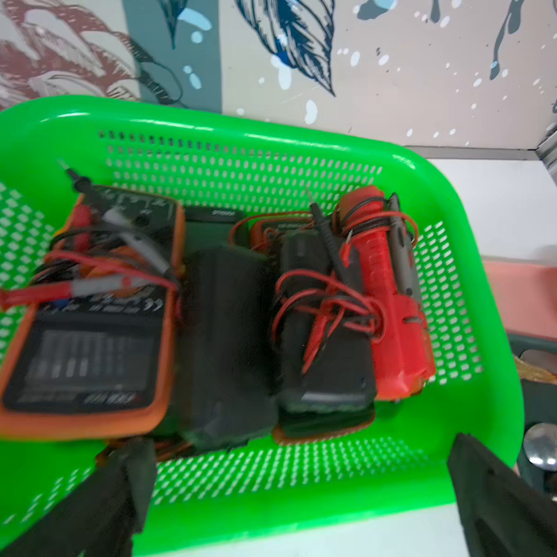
Pointing the fingers straight at the basket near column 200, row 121 calls for a shift of 8.3 centimetres to the left and 7.5 centimetres up.
To be level with the red meter near column 392, row 313, the gripper must still advance 13.6 centimetres.
Seen from the wrist camera, the orange-edged meter near column 85, row 348 is offset from the fingertips by 12.1 centimetres to the left.
Compared with the fingertips, the black multimeter sits off to the side by 4.9 centimetres to the left.
The arm's lateral step to align the jaws with the red meter near column 392, row 313 is 6.8 centimetres to the right.
Depth-wise, along the approach, the orange-edged meter near column 85, row 348 lies in front of the fingers by 7.5 centimetres.
